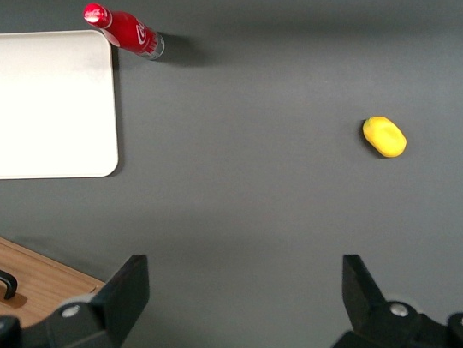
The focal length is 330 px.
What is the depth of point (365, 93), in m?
0.599
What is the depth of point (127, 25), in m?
0.472
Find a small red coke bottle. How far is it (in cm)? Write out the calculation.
Location: (124, 31)
Edges: (116, 45), (131, 14)
Size in pixels = sqrt((131 - 116)^2 + (45 - 14)^2) = 34 px
Actual size: about 5.1 cm
Distance from the camera = focal length * actual size / size in pixels = 330 * 5.1 / 34 = 49.5 cm
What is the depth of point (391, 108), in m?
0.600
